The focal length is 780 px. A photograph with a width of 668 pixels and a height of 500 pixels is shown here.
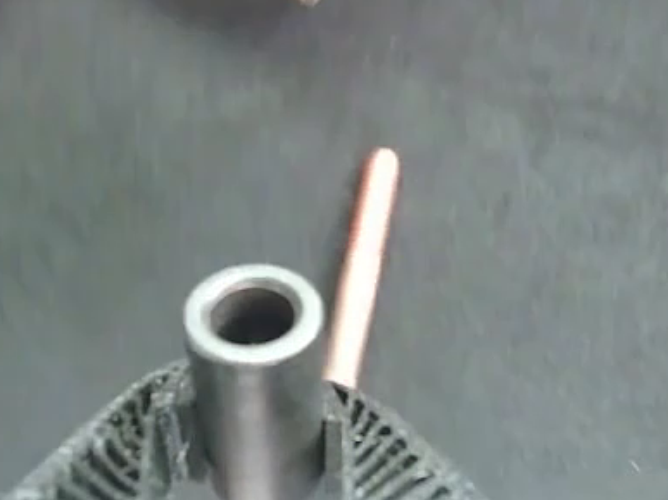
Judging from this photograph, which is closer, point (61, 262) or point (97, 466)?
point (97, 466)

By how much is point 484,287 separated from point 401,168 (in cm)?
4.0

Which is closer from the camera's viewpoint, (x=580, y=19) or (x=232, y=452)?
(x=232, y=452)

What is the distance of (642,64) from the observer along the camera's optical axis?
0.235 metres

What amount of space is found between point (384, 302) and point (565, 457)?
0.064 metres

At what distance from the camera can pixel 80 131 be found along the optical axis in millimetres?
206

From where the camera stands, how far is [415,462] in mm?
106

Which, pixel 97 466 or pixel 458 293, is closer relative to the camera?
pixel 97 466

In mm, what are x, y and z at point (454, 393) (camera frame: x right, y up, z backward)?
(32, -39, -213)

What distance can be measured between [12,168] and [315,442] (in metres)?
0.128

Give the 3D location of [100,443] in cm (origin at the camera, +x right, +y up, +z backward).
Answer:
(-3.2, -2.6, -10.4)

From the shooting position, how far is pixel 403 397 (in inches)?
8.30

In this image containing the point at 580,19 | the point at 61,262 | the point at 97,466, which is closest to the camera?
the point at 97,466

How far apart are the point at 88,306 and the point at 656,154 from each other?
16.4 centimetres

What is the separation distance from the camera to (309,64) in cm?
21.9

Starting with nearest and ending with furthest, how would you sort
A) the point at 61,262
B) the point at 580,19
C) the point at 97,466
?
the point at 97,466, the point at 61,262, the point at 580,19

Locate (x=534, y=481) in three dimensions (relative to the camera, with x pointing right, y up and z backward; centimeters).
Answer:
(5.3, -6.2, -21.3)

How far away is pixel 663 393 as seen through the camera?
22.3 cm

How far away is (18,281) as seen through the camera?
0.199 meters

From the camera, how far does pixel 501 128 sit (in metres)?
0.226

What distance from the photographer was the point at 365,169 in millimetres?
216

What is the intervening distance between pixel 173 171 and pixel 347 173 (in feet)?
0.156
